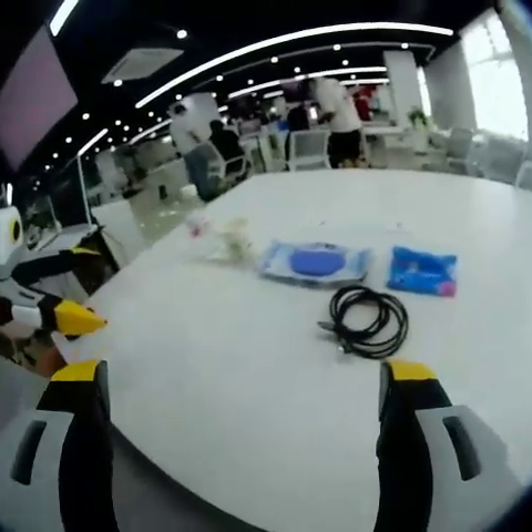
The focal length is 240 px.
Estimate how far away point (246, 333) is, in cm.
33.9
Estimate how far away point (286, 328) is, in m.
0.326
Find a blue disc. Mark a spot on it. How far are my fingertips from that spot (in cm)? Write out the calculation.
Where the fingertips would meet: at (261, 357), depth ≈ 12.8 cm
Blue disc: at (307, 263), depth ≈ 42.7 cm
Forward = object depth - fingertip depth = 42.7 - 12.8 = 29.9 cm
Right of the fingertips ≈ 11.1 cm
Down from the fingertips ≈ -5.3 cm
Straight-line distance = √(forward² + right² + down²) = √(29.9² + 11.1² + (-5.3)²) = 32.3 cm
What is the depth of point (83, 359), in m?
0.354
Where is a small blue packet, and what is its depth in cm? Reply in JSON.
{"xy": [420, 272], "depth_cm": 31.0}
